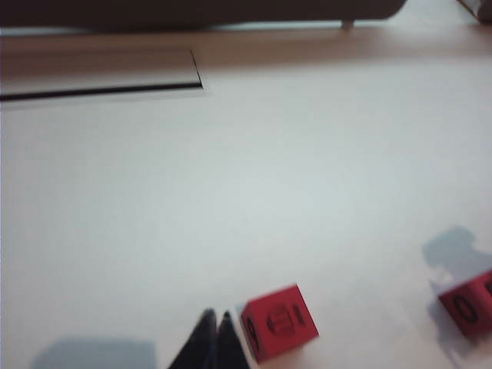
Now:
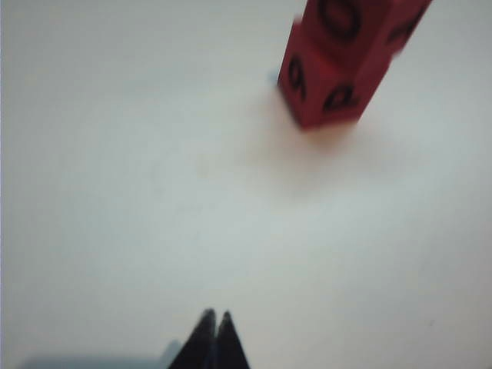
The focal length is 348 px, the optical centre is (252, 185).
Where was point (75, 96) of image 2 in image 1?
[84, 351]
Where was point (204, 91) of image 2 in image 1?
[183, 332]
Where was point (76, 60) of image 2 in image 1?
[85, 312]
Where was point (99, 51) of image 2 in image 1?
[102, 300]
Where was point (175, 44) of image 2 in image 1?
[162, 283]
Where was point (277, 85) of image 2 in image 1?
[241, 318]
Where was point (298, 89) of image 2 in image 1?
[255, 340]
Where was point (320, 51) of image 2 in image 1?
[268, 333]
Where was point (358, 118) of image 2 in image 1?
[303, 348]
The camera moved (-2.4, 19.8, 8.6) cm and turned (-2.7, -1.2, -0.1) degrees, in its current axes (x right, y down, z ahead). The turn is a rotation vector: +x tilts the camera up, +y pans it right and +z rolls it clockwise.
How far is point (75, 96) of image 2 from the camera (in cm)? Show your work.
In image 1: (84, 351)
Lens distortion: small
With the camera's turn undone = (84, 351) rotated by (2.7, 1.2, 0.1) degrees = (96, 330)
Shift in y = 330 - 96 = 234 px
Pixels from centre = 330 - 185 = 145 px
Depth = (focal length * move down - pixels from centre * move ahead) / shift = (348 * 19.8 - 145 * 8.6) / 234 = (6890.4 - 1247) / 234 = 5643.4 / 234 = 24.1 cm
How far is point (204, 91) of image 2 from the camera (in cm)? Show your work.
In image 1: (183, 332)
Lens distortion: small
With the camera's turn undone = (183, 332) rotated by (2.7, 1.2, 0.1) degrees = (192, 312)
Shift in y = 312 - 91 = 221 px
Pixels from centre = 312 - 185 = 127 px
Depth = (focal length * move down - pixels from centre * move ahead) / shift = (348 * 19.8 - 127 * 8.6) / 221 = (6890.4 - 1092.2) / 221 = 5798.2 / 221 = 26.2 cm
